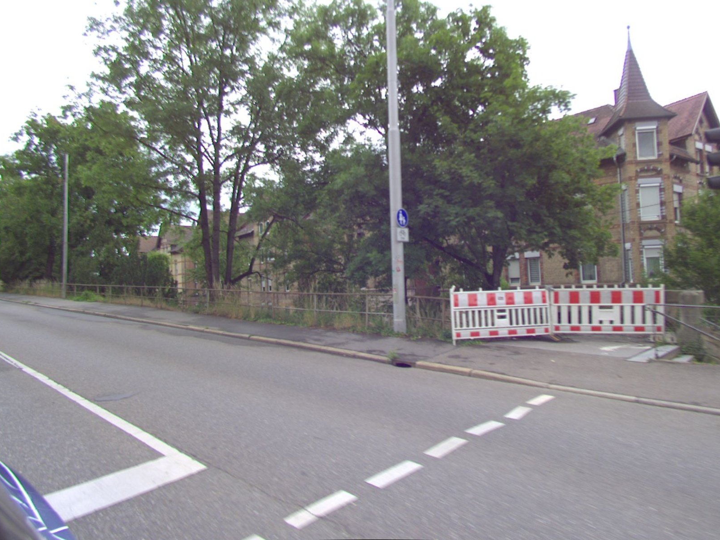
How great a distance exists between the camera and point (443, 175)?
39.3ft

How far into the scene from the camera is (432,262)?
12.6 meters

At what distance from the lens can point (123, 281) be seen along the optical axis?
24.2 m

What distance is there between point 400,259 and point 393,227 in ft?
2.39

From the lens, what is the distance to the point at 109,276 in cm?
2916

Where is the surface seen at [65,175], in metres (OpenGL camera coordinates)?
(-21.55, 6.75, -33.85)

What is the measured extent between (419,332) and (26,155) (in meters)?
37.1

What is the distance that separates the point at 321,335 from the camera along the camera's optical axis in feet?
34.8

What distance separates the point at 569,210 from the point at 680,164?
18.5 meters

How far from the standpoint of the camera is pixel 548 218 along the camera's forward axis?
11.9 m

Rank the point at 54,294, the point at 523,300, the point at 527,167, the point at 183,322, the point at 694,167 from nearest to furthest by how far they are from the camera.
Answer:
the point at 523,300
the point at 527,167
the point at 183,322
the point at 694,167
the point at 54,294

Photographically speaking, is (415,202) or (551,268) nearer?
(415,202)

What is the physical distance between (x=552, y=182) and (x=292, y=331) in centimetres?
789

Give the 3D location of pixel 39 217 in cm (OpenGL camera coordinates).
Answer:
(-2488, 401, -3598)

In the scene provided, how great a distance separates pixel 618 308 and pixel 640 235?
15376 mm

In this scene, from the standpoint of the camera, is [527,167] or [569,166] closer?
[527,167]

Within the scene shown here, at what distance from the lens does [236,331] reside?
11.7 meters

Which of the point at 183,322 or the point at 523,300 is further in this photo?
the point at 183,322

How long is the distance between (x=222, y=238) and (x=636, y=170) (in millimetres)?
22288

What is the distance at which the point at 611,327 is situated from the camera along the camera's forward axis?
8.86m

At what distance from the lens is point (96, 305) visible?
71.7ft

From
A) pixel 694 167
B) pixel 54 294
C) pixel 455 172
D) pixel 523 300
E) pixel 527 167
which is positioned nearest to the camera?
pixel 523 300

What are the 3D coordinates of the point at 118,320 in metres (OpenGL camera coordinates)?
(-8.25, -1.68, -15.72)
